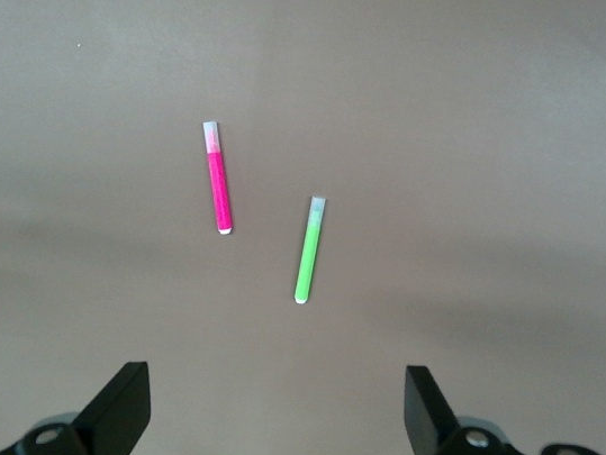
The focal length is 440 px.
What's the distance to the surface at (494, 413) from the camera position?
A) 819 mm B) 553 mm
B) 553 mm
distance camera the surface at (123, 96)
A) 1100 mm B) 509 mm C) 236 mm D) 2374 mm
B) 509 mm
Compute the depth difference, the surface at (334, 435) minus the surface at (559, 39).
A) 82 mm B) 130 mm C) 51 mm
B) 130 mm
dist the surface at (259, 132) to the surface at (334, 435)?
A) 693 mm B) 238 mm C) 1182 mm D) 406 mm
D) 406 mm
